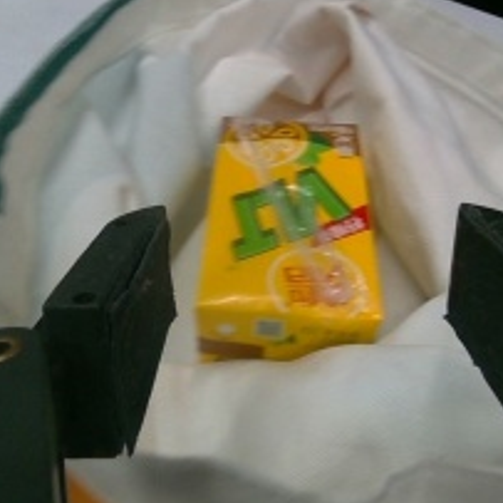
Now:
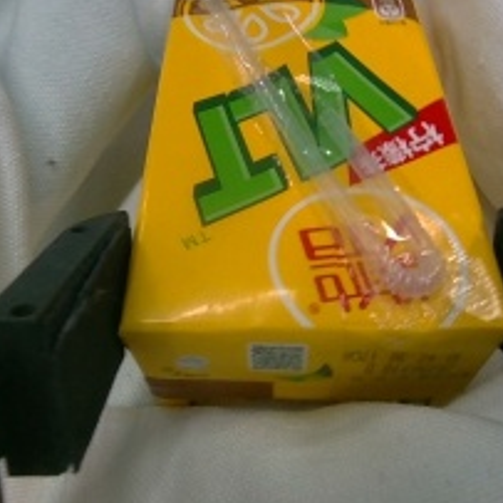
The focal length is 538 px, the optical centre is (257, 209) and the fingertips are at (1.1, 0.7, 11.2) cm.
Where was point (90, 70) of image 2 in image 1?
[174, 168]
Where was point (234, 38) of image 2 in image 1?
[254, 159]
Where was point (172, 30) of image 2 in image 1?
[219, 151]
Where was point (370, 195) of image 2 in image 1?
[322, 253]
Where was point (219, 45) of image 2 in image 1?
[246, 162]
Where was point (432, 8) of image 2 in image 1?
[370, 144]
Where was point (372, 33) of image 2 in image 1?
[333, 163]
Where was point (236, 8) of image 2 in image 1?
[257, 140]
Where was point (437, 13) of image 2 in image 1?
[372, 148]
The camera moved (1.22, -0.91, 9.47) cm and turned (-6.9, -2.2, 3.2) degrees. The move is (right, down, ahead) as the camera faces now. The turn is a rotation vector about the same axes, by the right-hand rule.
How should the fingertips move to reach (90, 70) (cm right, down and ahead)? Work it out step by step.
In image 1: (174, 168)
Lens distortion: small
Corrected for the turn = (174, 168) rotated by (6.9, 2.2, -3.2) degrees = (190, 107)
Shift in x = 190 − 90 = 100 px
Pixels from centre = 190 − 257 = -67 px
Depth = (focal length × move right − pixels from centre × move ahead) ÷ shift = (538 × 1.22 − (-67) × 9.47) ÷ 100 = (656.36 − (-634.49)) ÷ 100 = 1290.85 ÷ 100 = 12.9 cm
Right of the camera = (x − centre x) × depth ÷ focal length = (90 − 257) × 12.9 ÷ 538 = -4.0 cm
Down from the camera = (y − centre y) × depth ÷ focal length = (70 − 209) × 12.9 ÷ 538 = -3.3 cm
Offset = (right, down, depth) − fingertips = (-4.0, -3.3, 12.9) − (1.1, 0.7, 11.2) = (-5.1, -4.0, 1.7) cm
Between the fingers? no
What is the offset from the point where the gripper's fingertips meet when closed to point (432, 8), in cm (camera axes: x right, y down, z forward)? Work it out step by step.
In image 1: (370, 144)
Lens distortion: small
Corrected for the turn = (370, 144) rotated by (6.9, 2.2, -3.2) degrees = (389, 69)
Shift in y = 69 − 8 = 61 px
Pixels from centre = 69 − 209 = -140 px
Depth = (focal length × move down − pixels from centre × move ahead) ÷ shift = (538 × (-0.91) − (-140) × 9.47) ÷ 61 = (-489.58 − (-1325.8)) ÷ 61 = 836.22 ÷ 61 = 13.7 cm
Right of the camera = (x − centre x) × depth ÷ focal length = (432 − 257) × 13.7 ÷ 538 = 4.5 cm
Down from the camera = (y − centre y) × depth ÷ focal length = (8 − 209) × 13.7 ÷ 538 = -5.1 cm
Offset = (right, down, depth) − fingertips = (4.5, -5.1, 13.7) − (1.1, 0.7, 11.2) = (3.4, -5.8, 2.5) cm
Between the fingers? no
